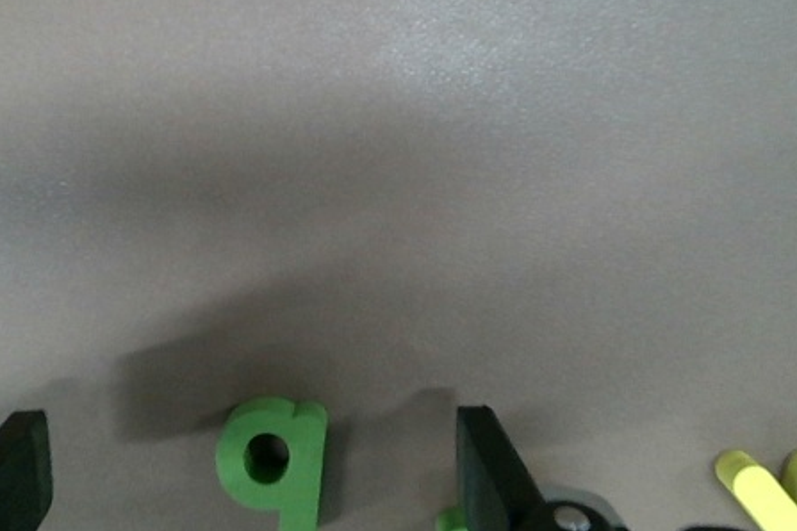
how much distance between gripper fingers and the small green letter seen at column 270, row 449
8 millimetres.
